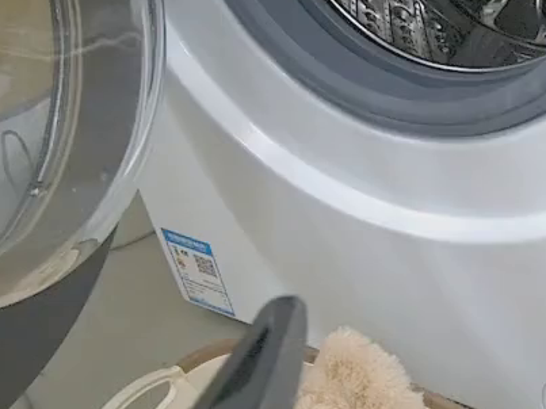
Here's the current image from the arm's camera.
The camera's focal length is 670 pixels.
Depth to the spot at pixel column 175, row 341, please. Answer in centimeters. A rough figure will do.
81
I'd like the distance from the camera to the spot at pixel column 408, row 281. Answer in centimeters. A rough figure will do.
55
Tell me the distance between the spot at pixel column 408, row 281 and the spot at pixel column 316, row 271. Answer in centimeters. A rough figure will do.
10
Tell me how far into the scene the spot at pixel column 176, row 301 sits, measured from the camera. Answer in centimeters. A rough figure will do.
87
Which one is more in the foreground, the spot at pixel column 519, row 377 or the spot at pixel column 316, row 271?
spot at pixel column 519, row 377
